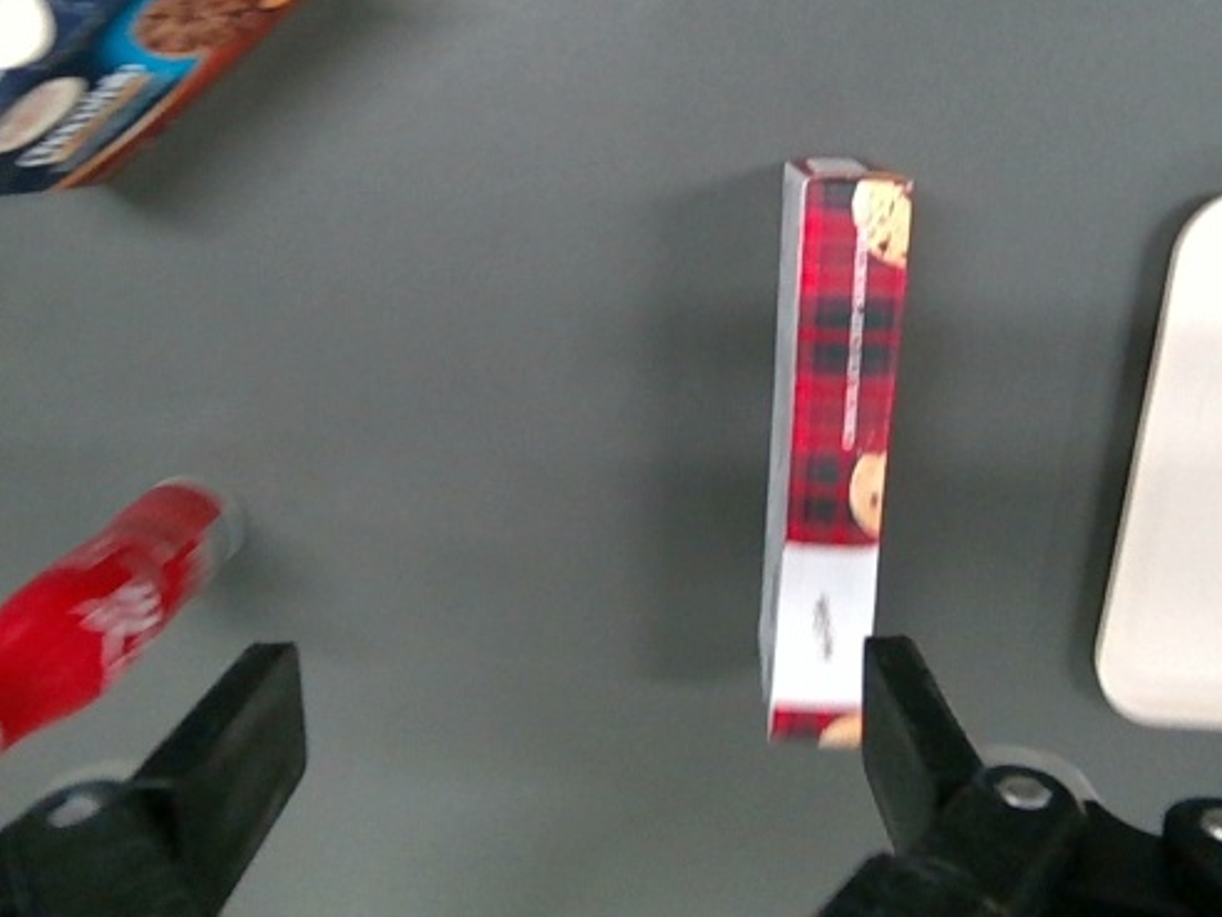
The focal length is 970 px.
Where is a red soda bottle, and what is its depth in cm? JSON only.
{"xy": [53, 639], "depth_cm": 33.6}
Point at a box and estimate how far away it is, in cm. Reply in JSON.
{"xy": [835, 448], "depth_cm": 36.2}
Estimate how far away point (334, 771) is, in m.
0.501
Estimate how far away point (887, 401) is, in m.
0.356
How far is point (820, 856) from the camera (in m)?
0.515
